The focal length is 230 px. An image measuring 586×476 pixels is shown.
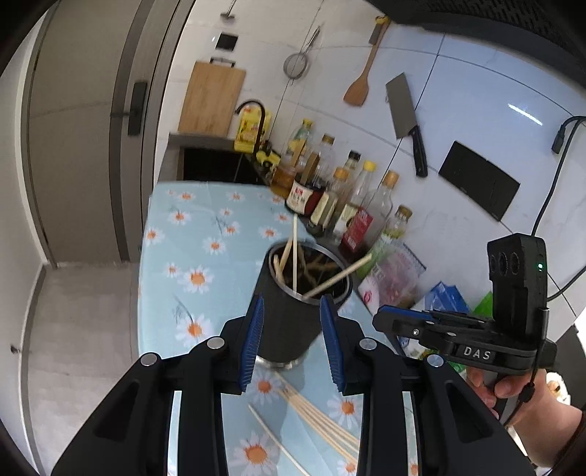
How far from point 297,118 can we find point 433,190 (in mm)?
701

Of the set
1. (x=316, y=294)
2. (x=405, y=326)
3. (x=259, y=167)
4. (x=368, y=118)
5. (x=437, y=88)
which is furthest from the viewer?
(x=259, y=167)

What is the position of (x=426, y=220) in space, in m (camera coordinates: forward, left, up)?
(0.443, -0.295, 0.055)

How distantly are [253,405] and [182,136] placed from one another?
111.0cm

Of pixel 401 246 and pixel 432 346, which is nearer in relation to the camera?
pixel 432 346

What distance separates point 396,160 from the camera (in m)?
0.500

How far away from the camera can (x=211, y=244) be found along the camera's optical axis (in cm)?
46.9

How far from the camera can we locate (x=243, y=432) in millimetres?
209

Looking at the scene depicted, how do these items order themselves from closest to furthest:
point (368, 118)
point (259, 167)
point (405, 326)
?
point (405, 326) → point (368, 118) → point (259, 167)

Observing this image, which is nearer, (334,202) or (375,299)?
(375,299)

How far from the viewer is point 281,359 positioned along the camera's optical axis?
0.954 ft

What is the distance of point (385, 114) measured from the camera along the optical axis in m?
0.508

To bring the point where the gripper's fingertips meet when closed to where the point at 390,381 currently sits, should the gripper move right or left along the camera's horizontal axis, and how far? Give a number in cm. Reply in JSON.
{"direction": "right", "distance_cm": 3.1}

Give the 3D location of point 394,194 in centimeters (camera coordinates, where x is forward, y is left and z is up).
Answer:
(51.4, -24.9, 12.6)

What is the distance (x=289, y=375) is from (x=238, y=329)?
263mm

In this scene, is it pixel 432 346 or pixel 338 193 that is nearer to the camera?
pixel 432 346

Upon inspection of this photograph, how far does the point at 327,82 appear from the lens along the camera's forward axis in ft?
2.288

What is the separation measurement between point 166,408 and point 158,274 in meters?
0.361

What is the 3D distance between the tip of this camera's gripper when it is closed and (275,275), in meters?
0.102

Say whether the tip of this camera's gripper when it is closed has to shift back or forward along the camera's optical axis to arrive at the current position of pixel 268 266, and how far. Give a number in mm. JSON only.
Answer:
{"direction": "forward", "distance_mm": 107}

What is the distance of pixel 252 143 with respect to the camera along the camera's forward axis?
103.9 cm

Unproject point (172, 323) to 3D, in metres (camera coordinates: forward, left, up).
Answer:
(0.298, 0.188, -0.121)

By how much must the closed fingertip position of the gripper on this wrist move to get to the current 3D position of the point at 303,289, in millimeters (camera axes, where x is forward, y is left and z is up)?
(179, -13, -27)

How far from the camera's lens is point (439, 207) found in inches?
16.22

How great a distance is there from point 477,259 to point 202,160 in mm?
1117

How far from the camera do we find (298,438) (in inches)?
8.70

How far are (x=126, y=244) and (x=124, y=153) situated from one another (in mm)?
614
